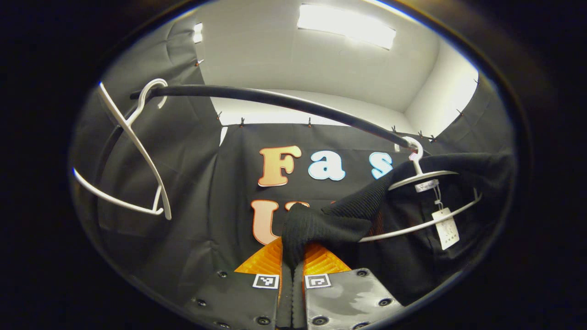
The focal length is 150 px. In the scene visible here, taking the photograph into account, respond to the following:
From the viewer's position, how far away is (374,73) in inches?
48.18

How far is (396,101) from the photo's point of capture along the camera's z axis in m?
1.601

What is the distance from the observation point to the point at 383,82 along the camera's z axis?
135.1 centimetres

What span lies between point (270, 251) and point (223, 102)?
176.4cm

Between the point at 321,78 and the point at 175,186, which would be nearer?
the point at 175,186

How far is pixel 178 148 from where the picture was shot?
55.9 centimetres

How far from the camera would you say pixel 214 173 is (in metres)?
0.839

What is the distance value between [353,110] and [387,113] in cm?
57.8

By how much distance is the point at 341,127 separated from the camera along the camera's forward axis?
1.063m

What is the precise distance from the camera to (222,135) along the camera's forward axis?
1.045m

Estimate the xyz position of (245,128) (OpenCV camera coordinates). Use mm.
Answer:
(-377, -351, 1089)

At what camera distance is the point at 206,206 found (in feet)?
2.317

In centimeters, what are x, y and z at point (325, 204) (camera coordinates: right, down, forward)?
(17.9, 23.0, 76.1)

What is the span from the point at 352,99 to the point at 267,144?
5.147 feet

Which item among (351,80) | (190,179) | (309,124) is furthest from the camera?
(351,80)

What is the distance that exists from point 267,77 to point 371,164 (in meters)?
1.556

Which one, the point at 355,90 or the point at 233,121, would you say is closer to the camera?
the point at 233,121
